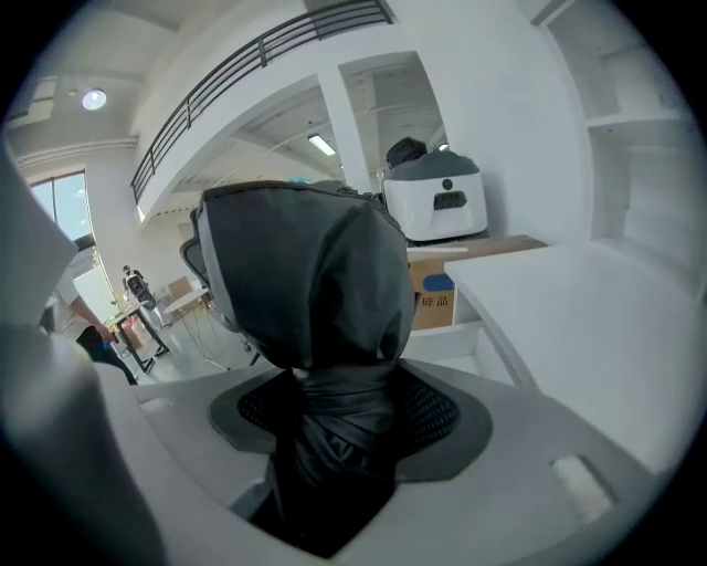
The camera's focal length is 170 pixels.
Input: Which of the spot at 285,334 or the spot at 472,349 is the shorter distance from the camera?
Output: In this photo, of the spot at 285,334 and the spot at 472,349, the one closer to the camera is the spot at 285,334.
Input: I'd like the distance from the camera to the spot at 352,181. Use inches.
Output: From the lens, the spot at 352,181 is about 52.4 inches away.
Input: how about the spot at 354,279, is it farther than 6 inches from the camera
True or false?
Output: false
Input: Distance, the spot at 285,334 to the spot at 354,279 in inches?
Output: The straight-line distance between the spot at 285,334 and the spot at 354,279 is 1.5 inches.
Input: Which one is more distant from the lens: the spot at 248,153 or the spot at 313,410?
Output: Out of the spot at 248,153 and the spot at 313,410, the one further from the camera is the spot at 248,153.
